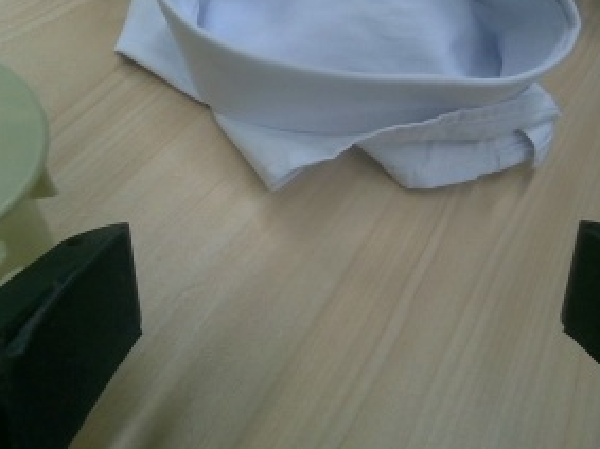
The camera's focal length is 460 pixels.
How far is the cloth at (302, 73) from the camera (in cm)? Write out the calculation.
Physical size ≈ 14.3 cm
Edges: (155, 73), (543, 73)
Size in the image = 543 − 155 = 388 px
Distance = focal length × physical size / size in the image = 460 × 14.3 / 388 = 17.0 cm
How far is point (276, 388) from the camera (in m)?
0.142
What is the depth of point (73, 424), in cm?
7.0
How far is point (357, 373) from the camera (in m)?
0.150
